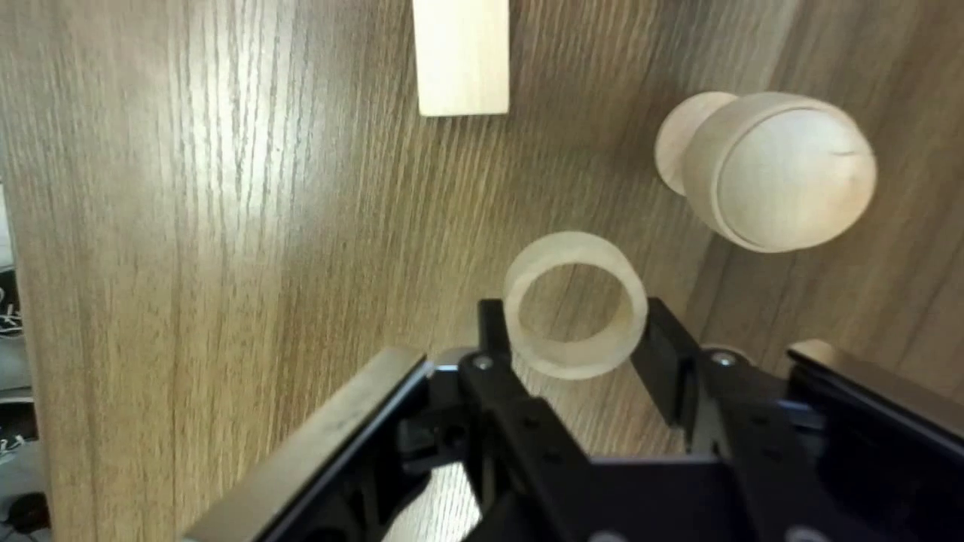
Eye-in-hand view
The knob width? [cm] Number only. Answer: 4.7
